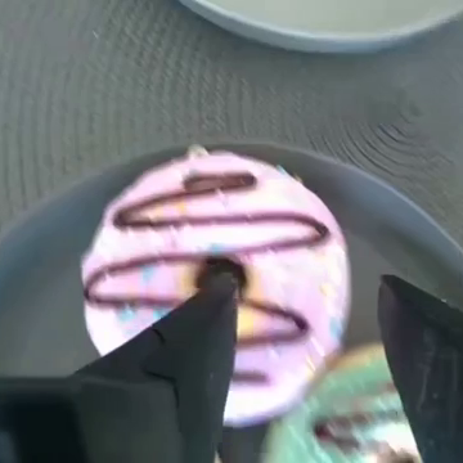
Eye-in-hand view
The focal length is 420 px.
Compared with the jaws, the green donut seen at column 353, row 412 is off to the right.
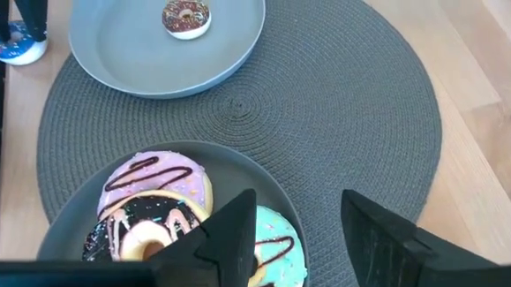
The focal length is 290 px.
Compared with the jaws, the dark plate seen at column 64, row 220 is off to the left.
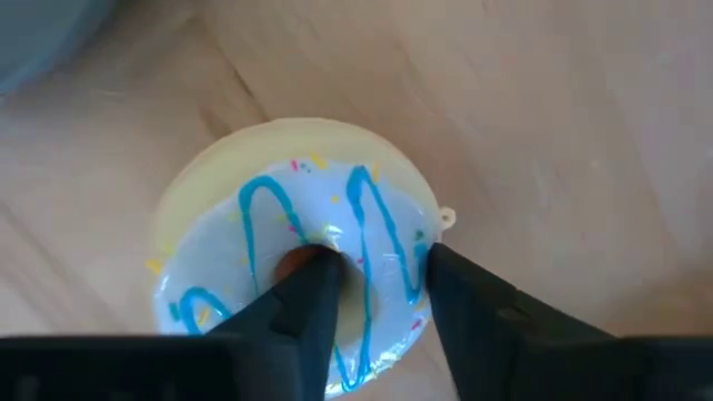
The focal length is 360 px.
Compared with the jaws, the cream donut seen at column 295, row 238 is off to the left.
